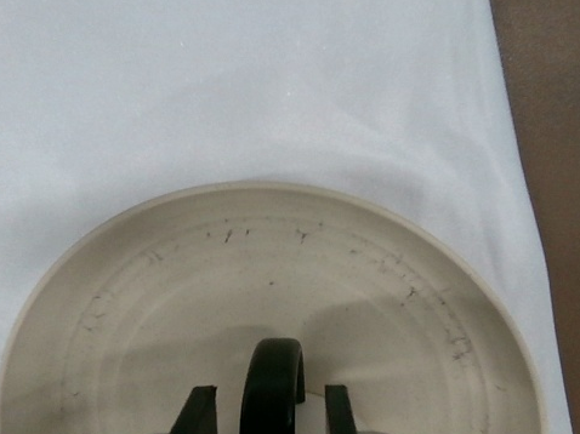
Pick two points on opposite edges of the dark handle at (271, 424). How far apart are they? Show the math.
Real size ≈ 1.6 cm
Opposite edges: (240, 422), (294, 426)
Size in the image = √((294 − 240)² + (426 − 422)²) = 54 px
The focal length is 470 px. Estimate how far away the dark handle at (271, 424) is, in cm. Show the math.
Distance = focal length × real size / size in the image = 470 × 1.6 / 54 = 13.9 cm
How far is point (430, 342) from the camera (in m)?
0.202
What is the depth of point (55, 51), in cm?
19.2
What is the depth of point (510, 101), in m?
0.191
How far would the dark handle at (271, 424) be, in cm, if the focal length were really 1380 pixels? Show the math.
Distance = focal length × real size / size in the image = 1380 × 1.6 / 54 = 40.9 cm
